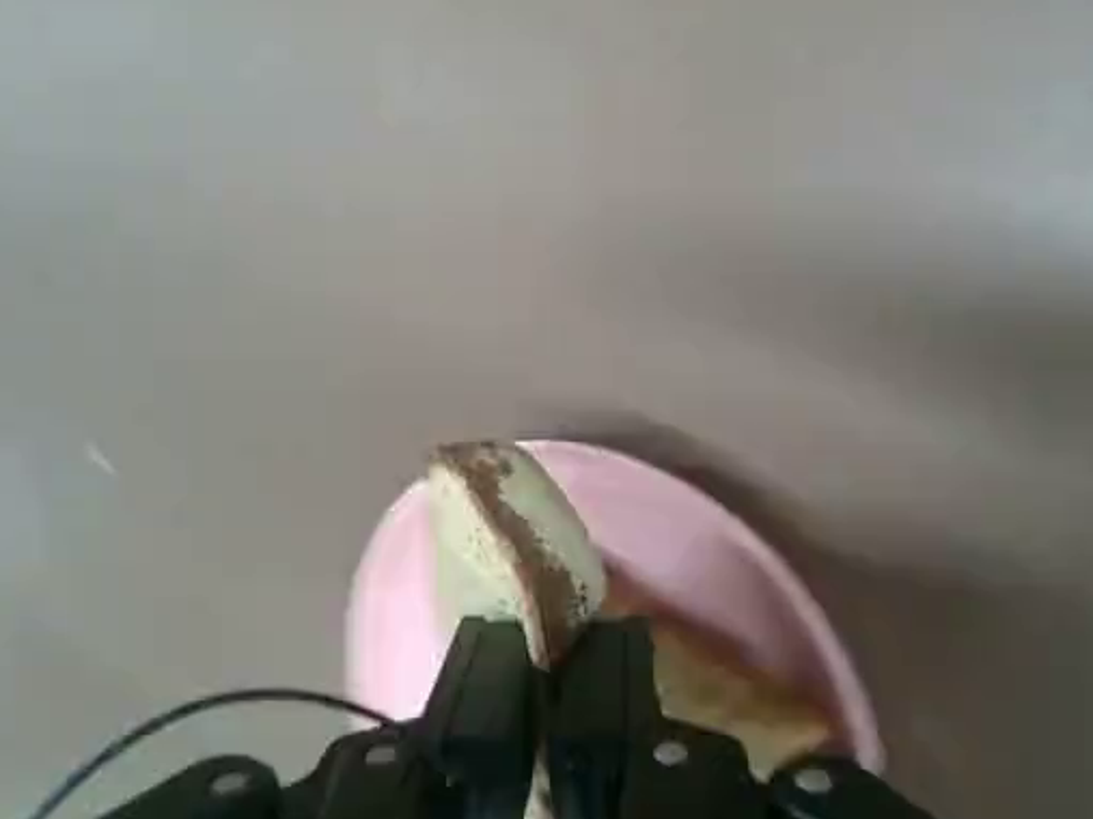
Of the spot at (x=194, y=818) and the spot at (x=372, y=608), the spot at (x=372, y=608) is lower.
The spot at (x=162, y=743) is 0.0 centimeters above the table.
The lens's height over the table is 24.2 centimeters.
